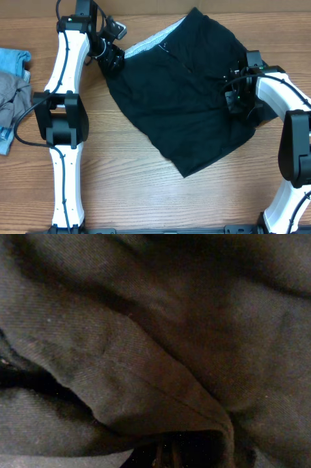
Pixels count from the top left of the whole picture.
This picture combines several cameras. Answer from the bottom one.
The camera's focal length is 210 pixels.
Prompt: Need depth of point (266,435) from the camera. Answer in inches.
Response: ~3.6 inches

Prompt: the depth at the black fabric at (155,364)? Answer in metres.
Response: ~0.080 metres

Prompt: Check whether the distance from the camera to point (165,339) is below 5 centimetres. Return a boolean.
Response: False

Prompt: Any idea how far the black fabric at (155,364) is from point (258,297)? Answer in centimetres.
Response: ~5.1 centimetres

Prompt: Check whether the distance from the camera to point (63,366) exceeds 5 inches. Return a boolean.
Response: False

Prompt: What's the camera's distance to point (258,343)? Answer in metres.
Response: ~0.088 metres

